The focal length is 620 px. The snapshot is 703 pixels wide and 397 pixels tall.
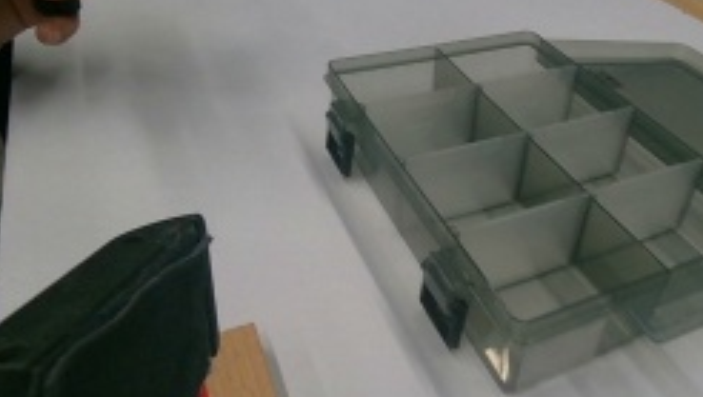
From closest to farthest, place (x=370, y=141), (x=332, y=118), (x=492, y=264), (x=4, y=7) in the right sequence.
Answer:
1. (x=492, y=264)
2. (x=370, y=141)
3. (x=332, y=118)
4. (x=4, y=7)

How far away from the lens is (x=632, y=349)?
23.1cm

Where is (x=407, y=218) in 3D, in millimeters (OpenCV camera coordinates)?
(25, 9, 271)

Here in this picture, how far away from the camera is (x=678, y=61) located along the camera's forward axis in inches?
15.95

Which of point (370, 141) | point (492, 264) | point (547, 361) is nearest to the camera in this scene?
point (547, 361)

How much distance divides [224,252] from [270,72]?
0.549ft

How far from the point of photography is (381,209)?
11.90 inches

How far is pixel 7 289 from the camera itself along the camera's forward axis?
10.69 inches

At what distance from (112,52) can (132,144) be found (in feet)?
0.38

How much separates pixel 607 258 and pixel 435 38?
0.26 meters

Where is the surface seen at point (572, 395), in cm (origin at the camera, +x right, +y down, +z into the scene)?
(8.1, 7.2, 21.7)

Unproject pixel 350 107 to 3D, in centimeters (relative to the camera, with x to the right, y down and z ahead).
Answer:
(0.0, -4.4, 30.6)

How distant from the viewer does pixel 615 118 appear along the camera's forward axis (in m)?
0.29

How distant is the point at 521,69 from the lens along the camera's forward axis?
1.224ft

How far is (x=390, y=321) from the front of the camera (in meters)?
0.25

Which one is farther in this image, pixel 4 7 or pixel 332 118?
pixel 4 7

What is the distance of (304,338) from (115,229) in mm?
110

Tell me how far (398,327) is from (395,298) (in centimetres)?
1.5

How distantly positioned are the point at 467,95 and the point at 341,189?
8.0cm

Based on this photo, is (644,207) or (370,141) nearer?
(644,207)

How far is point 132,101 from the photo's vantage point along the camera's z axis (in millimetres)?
388

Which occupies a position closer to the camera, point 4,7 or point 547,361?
point 547,361

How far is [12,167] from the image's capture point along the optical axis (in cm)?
33.9
